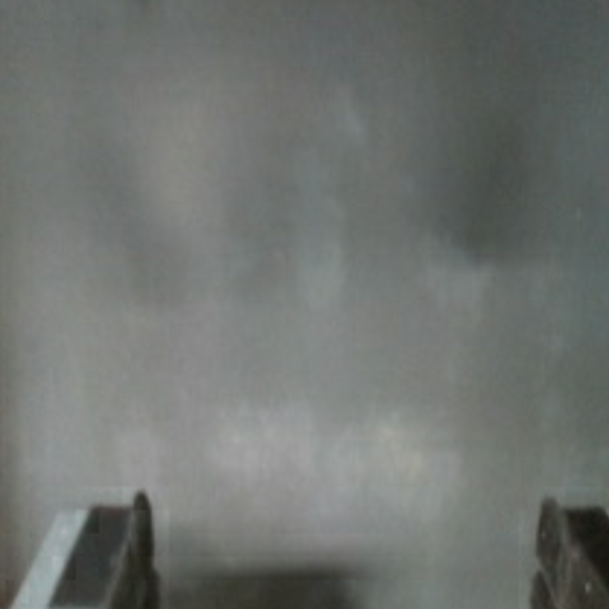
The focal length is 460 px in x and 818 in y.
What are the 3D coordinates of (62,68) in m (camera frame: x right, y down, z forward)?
(-0.050, -0.027, 0.096)

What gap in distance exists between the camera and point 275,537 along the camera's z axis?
0.413ft

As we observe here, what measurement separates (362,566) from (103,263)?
0.081m

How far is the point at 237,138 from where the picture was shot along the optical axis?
0.101 m

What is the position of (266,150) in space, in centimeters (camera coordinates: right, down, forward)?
(-0.8, -1.9, 10.1)

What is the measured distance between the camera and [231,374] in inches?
4.48

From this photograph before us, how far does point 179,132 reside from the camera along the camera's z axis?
0.100m

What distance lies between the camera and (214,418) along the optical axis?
11.6 centimetres

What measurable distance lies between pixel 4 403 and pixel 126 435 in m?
0.029

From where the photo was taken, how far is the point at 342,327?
0.112 metres

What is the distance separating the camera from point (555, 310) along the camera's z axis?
112mm

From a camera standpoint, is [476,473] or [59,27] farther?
[476,473]

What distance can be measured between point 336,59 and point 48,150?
6.3 centimetres

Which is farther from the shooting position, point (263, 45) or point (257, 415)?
point (257, 415)

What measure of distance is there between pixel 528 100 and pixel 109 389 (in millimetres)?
104

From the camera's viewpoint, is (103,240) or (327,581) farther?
(327,581)

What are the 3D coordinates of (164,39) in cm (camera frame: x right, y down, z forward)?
(-2.9, -3.1, 9.5)

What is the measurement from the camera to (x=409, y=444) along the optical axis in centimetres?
12.0

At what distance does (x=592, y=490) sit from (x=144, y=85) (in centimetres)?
12.9

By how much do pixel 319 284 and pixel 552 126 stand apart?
56 mm

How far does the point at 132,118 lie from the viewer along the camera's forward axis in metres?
0.099
